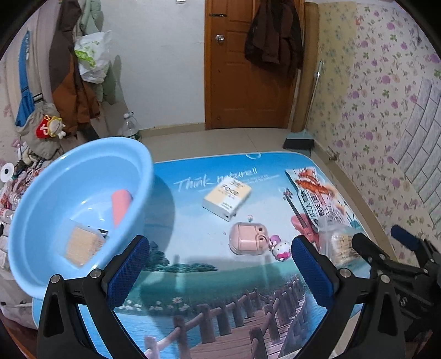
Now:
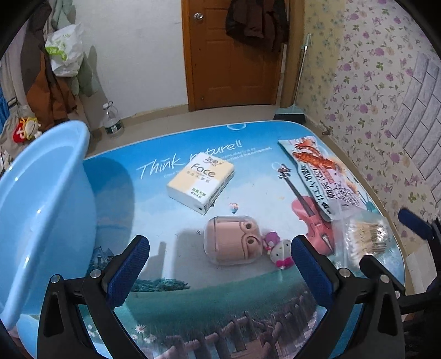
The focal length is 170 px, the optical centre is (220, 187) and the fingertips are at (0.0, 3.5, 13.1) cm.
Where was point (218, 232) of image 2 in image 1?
[239, 231]
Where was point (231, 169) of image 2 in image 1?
[249, 191]
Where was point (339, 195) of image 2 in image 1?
[328, 214]
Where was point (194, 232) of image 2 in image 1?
[222, 233]
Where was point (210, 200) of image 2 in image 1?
[234, 211]
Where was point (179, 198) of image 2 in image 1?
[210, 208]
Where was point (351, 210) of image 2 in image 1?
[335, 225]
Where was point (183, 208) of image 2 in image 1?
[213, 215]
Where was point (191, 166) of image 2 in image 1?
[221, 186]
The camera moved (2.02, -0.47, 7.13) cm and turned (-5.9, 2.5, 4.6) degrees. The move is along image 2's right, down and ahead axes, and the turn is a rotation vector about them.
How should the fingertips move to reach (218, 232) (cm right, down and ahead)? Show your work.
In image 1: (239, 231)
Lens distortion: small
Without the rotation = (239, 231) rotated by (5.9, -2.5, -4.6) degrees = (234, 211)
Parallax in y = 211 - 232 = -21 px
Pixels from centre = 211 - 187 = 24 px
Depth = (focal length * move down - pixels from centre * move ahead) / parallax = (170 * (-0.47) - 24 * 7.13) / (-21) = (-79.9 - 171.12) / (-21) = -251.02 / (-21) = 12.0 cm
Right of the camera = (x - centre x) * depth / focal length = (218 - 220) * 12.0 / 170 = -0.1 cm
Down from the camera = (y - centre y) * depth / focal length = (232 - 187) * 12.0 / 170 = 3.2 cm
From the fingertips = (right, down, depth) - fingertips = (-0.1, 3.2, 12.0) - (0.0, 3.5, 13.1) = (-0.1, -0.3, -1.1) cm
Between the fingers? yes
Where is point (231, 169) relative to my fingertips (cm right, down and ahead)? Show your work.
In image 1: (249, 191)
Lens distortion: small
Without the rotation = (249, 191) rotated by (5.9, -2.5, -4.6) degrees = (241, 171)
Parallax in x = 241 - 231 = 10 px
Pixels from centre = 241 - 220 = 21 px
Depth = (focal length * move right - pixels from centre * move ahead) / parallax = (170 * 2.02 - 21 * 7.13) / 10 = (343.4 - 149.73) / 10 = 193.67 / 10 = 19.4 cm
Right of the camera = (x - centre x) * depth / focal length = (231 - 220) * 19.4 / 170 = 1.3 cm
Down from the camera = (y - centre y) * depth / focal length = (169 - 187) * 19.4 / 170 = -2.1 cm
From the fingertips = (right, down, depth) - fingertips = (1.3, -2.1, 19.4) - (0.0, 3.5, 13.1) = (1.3, -5.6, 6.3) cm
Between the fingers? no
